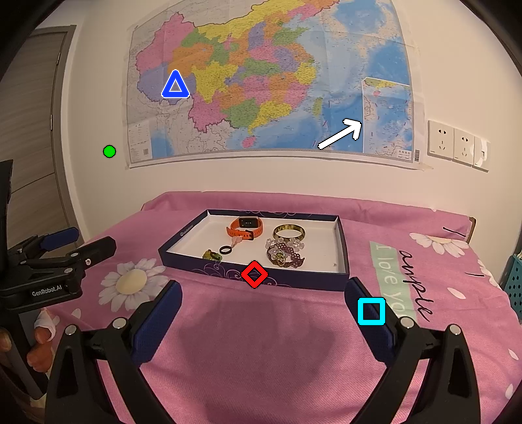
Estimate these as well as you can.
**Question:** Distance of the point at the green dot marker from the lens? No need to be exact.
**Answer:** 25 inches

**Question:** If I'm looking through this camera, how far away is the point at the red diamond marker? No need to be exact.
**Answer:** 11 inches

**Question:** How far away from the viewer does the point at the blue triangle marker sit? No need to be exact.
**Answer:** 18 inches

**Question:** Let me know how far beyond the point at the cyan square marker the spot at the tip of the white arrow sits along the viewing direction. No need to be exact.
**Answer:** 12 inches

